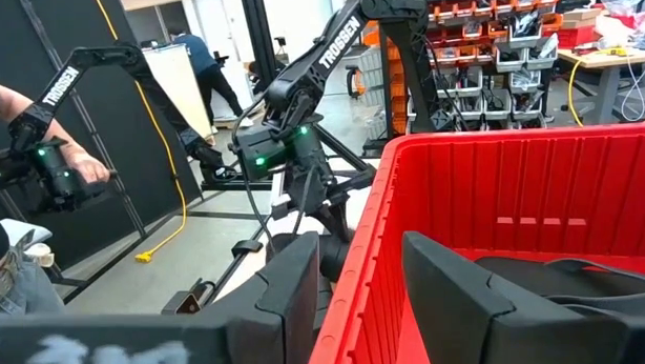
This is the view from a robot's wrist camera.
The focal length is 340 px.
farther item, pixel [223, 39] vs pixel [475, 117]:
pixel [223, 39]
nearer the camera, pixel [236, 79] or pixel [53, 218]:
pixel [53, 218]
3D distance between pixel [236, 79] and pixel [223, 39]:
66 centimeters
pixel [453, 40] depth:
207 centimeters
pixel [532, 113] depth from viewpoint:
209 centimeters
